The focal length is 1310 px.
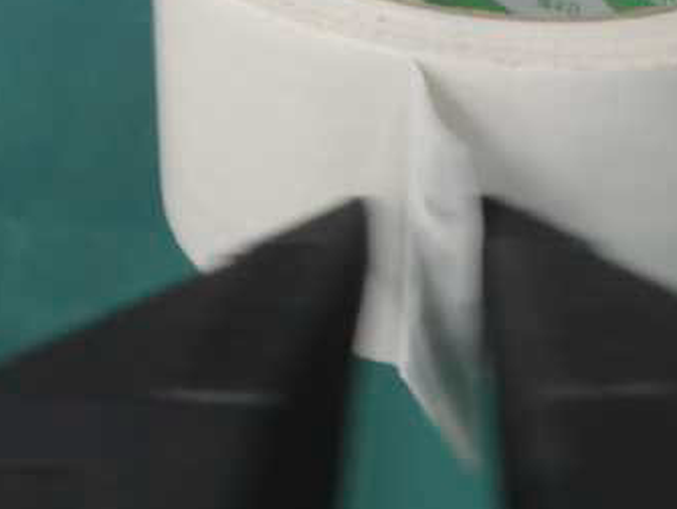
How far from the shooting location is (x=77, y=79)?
0.527 meters

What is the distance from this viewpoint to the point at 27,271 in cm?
45.2

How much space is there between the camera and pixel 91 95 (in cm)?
52.0

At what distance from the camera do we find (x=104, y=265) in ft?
1.493

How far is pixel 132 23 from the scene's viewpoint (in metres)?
0.556

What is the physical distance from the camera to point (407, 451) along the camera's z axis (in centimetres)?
40.3

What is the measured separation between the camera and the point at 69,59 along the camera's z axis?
537 mm

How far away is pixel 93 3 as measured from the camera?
566 millimetres

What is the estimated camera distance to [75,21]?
555 millimetres
